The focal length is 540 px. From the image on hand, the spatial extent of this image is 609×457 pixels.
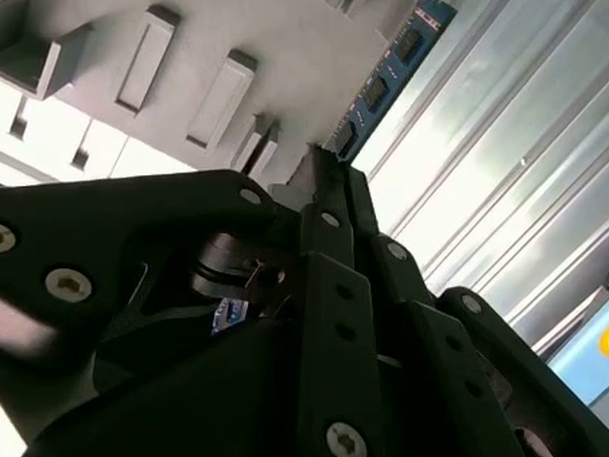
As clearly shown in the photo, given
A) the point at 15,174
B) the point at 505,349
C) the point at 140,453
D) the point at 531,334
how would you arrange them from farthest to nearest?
the point at 531,334 → the point at 15,174 → the point at 505,349 → the point at 140,453

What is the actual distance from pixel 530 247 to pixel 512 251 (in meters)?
0.012

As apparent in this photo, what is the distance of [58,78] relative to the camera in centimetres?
27.1

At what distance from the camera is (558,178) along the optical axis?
34.0 cm

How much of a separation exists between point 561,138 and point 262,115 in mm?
182

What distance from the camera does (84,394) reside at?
0.073 m

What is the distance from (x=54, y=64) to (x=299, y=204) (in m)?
0.184

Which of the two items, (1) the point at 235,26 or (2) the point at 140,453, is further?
(1) the point at 235,26

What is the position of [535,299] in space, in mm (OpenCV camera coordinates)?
(168, 52, 391)

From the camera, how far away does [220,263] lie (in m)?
0.115

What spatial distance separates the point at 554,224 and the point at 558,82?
9.7cm

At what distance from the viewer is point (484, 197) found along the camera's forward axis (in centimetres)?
34.7

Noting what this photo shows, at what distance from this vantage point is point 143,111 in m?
0.307

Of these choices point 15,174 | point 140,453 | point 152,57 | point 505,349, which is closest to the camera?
point 140,453

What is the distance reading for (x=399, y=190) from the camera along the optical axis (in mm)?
343

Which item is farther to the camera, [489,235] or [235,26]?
[489,235]

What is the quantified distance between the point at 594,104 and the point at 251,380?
31.3cm

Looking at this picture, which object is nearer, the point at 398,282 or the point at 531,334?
the point at 398,282

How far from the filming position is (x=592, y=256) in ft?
1.217

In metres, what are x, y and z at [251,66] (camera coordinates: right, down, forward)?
(-0.030, -0.089, 0.294)

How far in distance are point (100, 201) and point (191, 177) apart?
2.4cm

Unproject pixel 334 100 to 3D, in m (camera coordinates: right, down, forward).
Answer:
(0.017, -0.074, 0.307)

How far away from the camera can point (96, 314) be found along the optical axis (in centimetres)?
7.2
